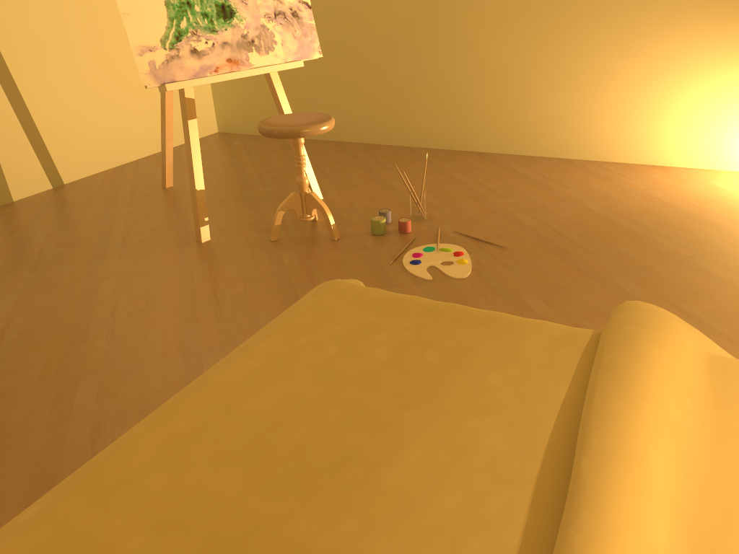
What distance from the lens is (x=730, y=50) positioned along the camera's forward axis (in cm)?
339

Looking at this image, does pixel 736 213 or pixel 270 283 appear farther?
pixel 736 213

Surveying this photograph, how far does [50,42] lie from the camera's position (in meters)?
3.93

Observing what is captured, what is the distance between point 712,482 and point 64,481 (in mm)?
1006

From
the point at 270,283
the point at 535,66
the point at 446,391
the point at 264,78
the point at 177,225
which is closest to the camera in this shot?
the point at 446,391

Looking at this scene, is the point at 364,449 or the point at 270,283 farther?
the point at 270,283

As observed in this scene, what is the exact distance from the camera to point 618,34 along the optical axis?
3.62m

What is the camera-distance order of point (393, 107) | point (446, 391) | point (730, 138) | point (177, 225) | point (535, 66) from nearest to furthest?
point (446, 391), point (177, 225), point (730, 138), point (535, 66), point (393, 107)

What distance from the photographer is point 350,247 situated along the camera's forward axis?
2932 mm

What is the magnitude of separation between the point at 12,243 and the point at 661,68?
3.60 metres

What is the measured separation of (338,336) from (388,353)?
0.13 m

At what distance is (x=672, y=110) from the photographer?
3.64 metres

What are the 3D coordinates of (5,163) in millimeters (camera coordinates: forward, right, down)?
(3809, -2167, -676)

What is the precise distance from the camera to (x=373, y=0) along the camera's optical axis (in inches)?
167

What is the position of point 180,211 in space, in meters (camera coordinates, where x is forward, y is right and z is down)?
(3.54, -1.05, -0.36)

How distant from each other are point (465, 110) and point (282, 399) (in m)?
3.41

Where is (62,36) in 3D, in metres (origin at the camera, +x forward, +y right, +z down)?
(3.99, -1.92, -1.50)

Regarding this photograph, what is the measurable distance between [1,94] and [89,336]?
220cm

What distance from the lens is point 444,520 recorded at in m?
0.91

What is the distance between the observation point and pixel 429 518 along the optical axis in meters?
0.91

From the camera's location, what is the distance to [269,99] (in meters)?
4.96

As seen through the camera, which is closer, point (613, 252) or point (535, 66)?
point (613, 252)

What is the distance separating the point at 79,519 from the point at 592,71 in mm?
3660
